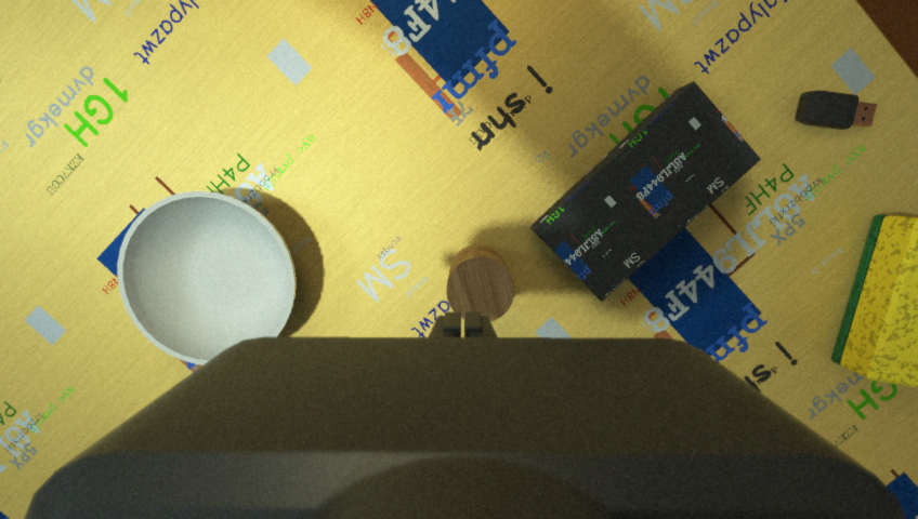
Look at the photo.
Input: Please give the horizontal and the vertical move that line up the jaws with the cylinder at pixel (480,282). Give it in centimetres.
Output: right: 0.9 centimeters, up: 0.2 centimeters
Input: In the hand cam, gripper up or down to aim squarely at the box at pixel (645,190)?
Output: up
Input: how far sideways is the box at pixel (645,190) from the tool tip
Give it in centimetres.
Output: right: 9.7 centimeters
Input: If you want to line up with the plug at pixel (834,110), is it a left or a right move?
Output: right
Input: Would the hand remain short of the plug at pixel (834,110) following a 20 centimeters forward move along its axis?
Output: nope
Input: How far forward until the jaws are level with the cylinder at pixel (480,282)? Give it in centimetres.
Output: 7.1 centimeters
Input: For alignment with the surface at (51,253), how should the TCP move sideways and vertically in the tool frame? Give it in centimetres.
Output: left: 24.9 centimeters, up: 0.9 centimeters
